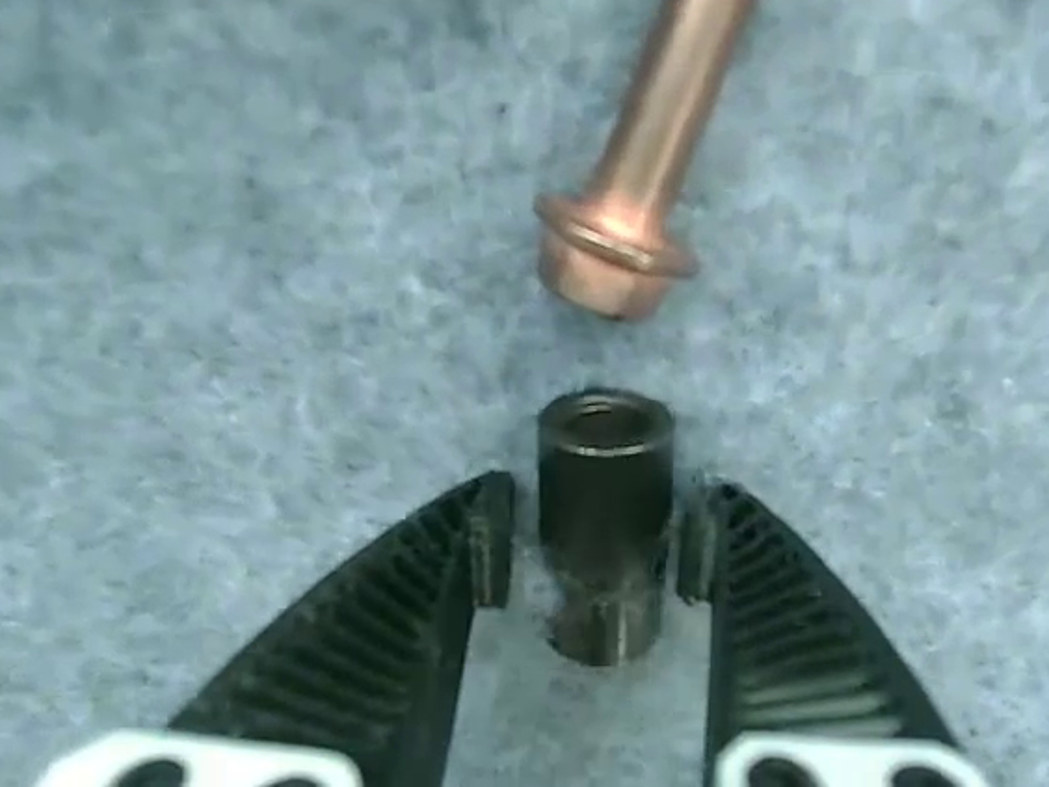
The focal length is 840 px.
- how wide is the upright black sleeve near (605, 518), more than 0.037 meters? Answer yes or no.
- No
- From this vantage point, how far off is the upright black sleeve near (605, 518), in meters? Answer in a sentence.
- The upright black sleeve near (605, 518) lies at roughly 0.109 meters from the camera.
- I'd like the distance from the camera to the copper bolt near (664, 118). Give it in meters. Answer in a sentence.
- In this image, the depth of the copper bolt near (664, 118) is roughly 0.094 meters.
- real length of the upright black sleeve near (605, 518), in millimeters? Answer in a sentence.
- The estimate for the length of the upright black sleeve near (605, 518) is 40 millimeters.
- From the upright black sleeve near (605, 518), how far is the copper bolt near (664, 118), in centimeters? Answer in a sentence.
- As the crow flies, the upright black sleeve near (605, 518) to the copper bolt near (664, 118) is 5.1 centimeters.
